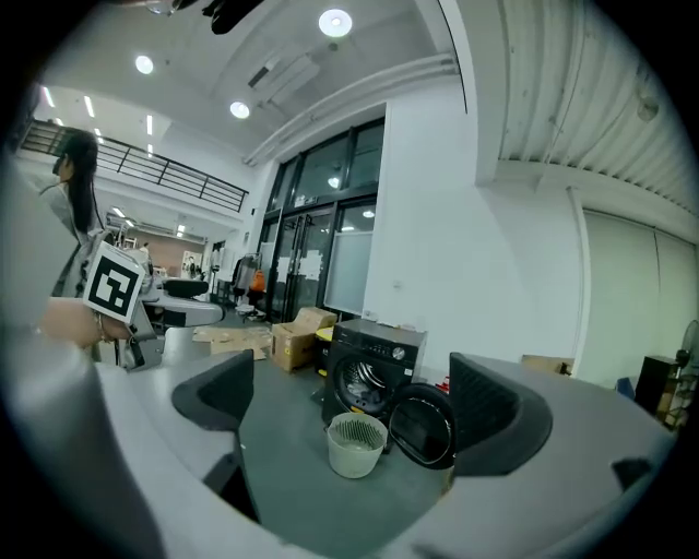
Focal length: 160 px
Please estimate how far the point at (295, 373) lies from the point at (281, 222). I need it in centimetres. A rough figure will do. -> It's about 320 centimetres.
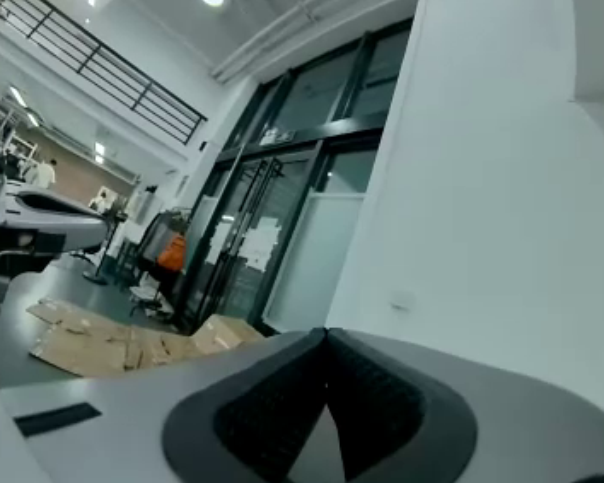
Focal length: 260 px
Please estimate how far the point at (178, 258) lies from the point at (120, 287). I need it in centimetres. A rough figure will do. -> It's about 157 centimetres.
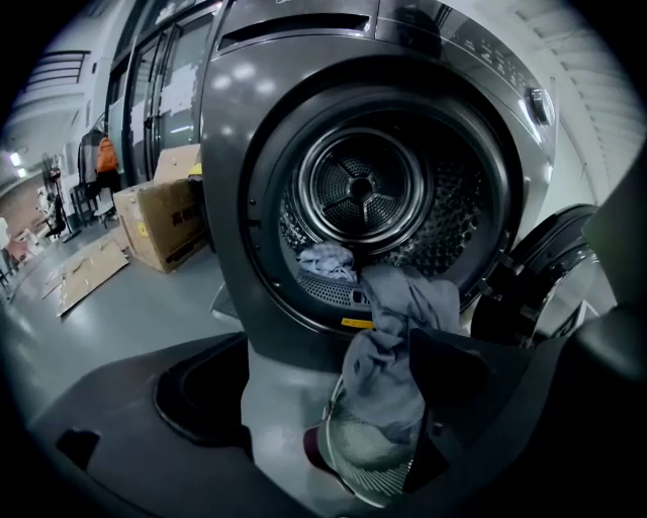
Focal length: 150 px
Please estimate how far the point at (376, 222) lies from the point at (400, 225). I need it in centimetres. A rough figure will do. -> It's about 11 centimetres.
